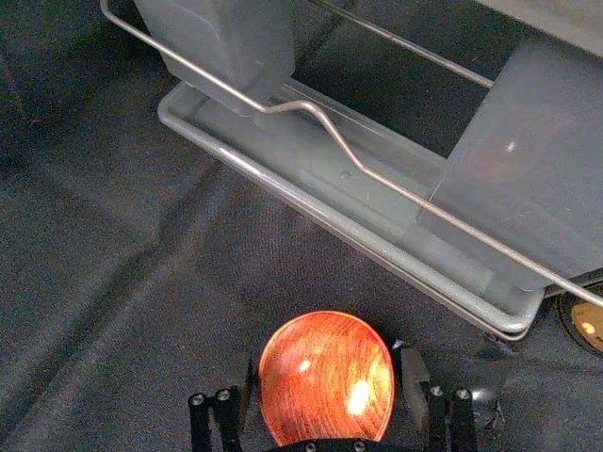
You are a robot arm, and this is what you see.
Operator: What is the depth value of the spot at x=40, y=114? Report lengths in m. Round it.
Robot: 0.24 meters
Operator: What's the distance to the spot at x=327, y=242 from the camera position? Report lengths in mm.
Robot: 208 millimeters
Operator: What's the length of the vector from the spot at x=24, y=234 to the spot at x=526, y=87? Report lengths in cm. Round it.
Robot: 25 centimeters
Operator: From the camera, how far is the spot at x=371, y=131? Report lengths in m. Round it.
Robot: 0.22 meters
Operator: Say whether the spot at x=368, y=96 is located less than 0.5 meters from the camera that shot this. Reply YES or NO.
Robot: YES
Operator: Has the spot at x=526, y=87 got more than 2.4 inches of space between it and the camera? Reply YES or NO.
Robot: YES
